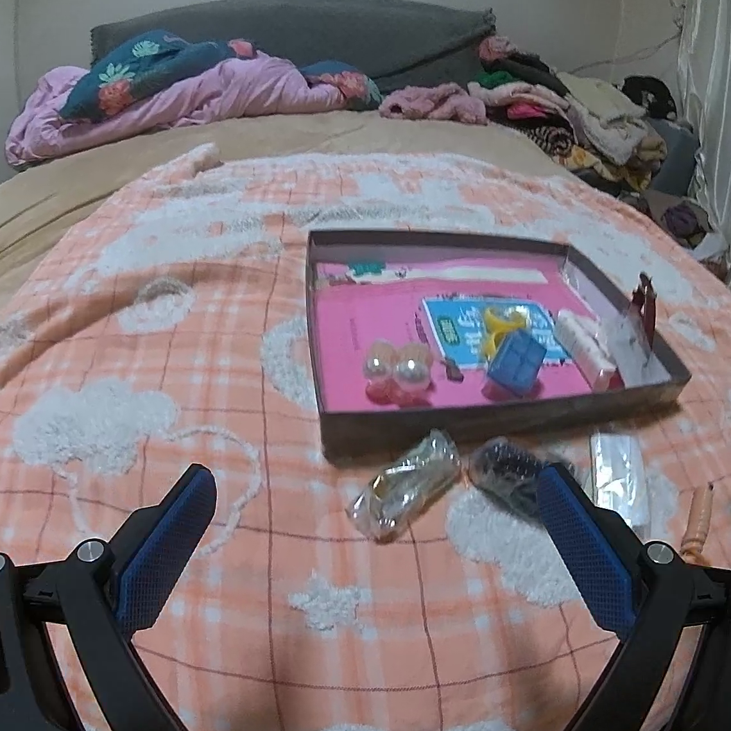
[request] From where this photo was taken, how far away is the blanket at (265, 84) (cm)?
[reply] 111.9
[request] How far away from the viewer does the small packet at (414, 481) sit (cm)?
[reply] 19.8
